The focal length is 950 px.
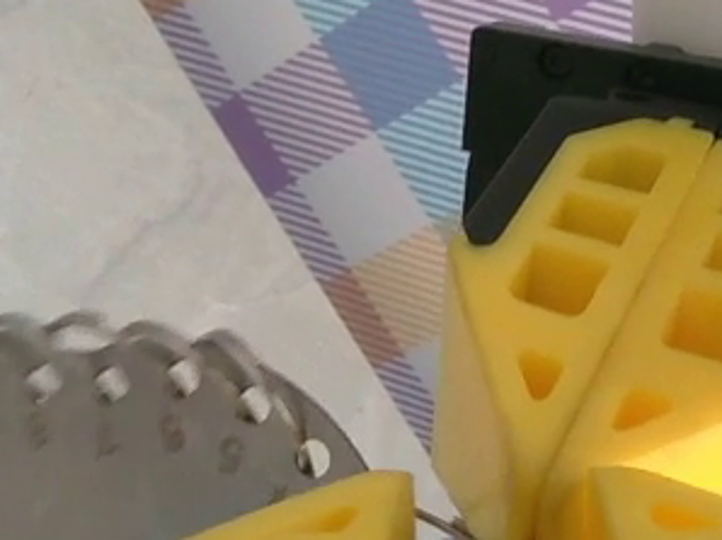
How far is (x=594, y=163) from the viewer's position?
5.17 inches

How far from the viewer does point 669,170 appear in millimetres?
126

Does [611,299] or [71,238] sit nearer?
[611,299]

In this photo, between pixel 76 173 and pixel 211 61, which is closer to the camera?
pixel 76 173

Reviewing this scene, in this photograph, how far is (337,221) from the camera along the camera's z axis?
81.9 centimetres

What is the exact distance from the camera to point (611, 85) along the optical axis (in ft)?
0.52

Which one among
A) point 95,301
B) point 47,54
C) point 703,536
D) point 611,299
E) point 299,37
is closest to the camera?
point 703,536

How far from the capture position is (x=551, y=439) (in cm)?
9.8

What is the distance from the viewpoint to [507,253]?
0.389 feet

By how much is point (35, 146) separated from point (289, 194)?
272mm

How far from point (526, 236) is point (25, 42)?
0.57m

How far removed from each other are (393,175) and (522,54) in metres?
0.62

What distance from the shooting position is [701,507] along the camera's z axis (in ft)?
0.26

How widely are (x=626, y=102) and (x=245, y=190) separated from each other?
609 mm

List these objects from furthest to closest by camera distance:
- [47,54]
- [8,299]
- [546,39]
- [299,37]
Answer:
[299,37] → [47,54] → [8,299] → [546,39]

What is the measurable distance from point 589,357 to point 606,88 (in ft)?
0.23

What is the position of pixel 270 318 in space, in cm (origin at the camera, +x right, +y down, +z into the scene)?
(-6.2, 3.2, 69.5)

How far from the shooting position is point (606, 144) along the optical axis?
0.434 ft

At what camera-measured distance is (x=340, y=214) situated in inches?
32.10

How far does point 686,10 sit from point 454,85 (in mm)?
581

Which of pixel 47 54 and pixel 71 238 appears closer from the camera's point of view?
pixel 71 238

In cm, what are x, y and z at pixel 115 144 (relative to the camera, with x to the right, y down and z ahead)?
(-15.9, -8.4, 64.4)

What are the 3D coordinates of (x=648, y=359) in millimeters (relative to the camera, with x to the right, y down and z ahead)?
(32, 10, 103)
